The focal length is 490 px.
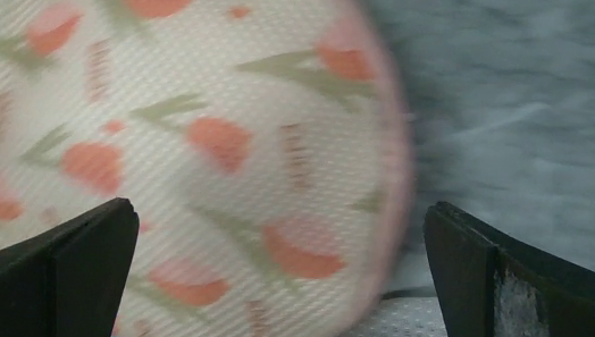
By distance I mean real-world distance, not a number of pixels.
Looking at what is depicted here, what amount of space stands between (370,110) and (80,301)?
0.09 metres

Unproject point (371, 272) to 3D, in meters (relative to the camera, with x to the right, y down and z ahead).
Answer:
(0.024, 0.034, 0.163)

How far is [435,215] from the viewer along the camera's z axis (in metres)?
0.14

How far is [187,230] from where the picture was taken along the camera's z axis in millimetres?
172

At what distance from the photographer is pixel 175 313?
0.616 ft

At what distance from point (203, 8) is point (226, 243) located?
0.260ft

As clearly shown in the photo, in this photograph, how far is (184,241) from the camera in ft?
0.57

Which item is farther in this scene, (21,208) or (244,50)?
(21,208)

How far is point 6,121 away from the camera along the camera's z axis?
186 millimetres

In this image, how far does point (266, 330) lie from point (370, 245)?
5.3 cm

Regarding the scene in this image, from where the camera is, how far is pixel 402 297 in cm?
20.3

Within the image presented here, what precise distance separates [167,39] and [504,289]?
127 millimetres

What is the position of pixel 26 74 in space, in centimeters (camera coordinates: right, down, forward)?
(-10.2, -3.6, 18.4)

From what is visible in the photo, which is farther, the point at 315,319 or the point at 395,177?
the point at 315,319

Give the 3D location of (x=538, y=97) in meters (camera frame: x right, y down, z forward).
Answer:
(0.087, -0.026, 0.176)

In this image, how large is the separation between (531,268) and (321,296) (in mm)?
91

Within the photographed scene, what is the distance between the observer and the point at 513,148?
0.595 ft

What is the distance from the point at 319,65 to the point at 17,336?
10.6cm

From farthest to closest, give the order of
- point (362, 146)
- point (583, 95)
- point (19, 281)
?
point (583, 95)
point (362, 146)
point (19, 281)

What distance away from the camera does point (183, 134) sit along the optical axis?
161 mm

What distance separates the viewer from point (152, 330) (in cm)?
19.5

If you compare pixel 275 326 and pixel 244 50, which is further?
pixel 275 326

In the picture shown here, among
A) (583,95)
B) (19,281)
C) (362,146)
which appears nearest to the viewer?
(19,281)
